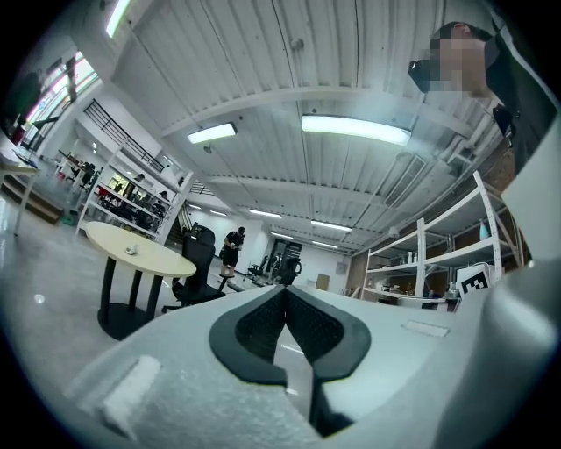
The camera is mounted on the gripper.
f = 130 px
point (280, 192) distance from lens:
3579 mm
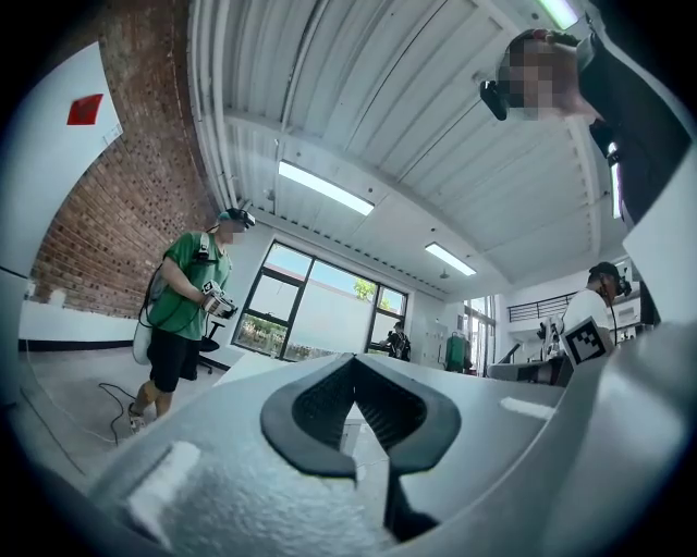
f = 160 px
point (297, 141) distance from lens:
1369 mm
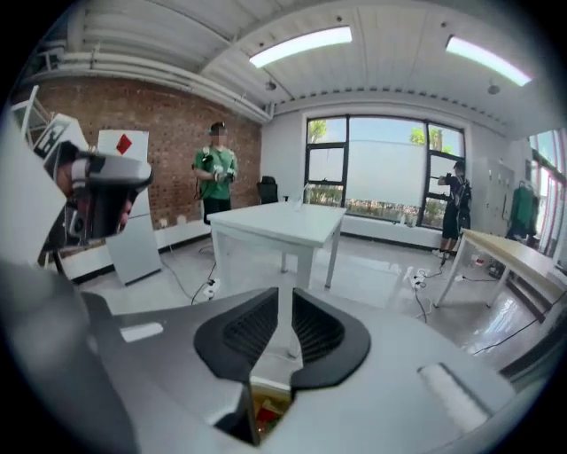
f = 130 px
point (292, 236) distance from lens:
376 mm
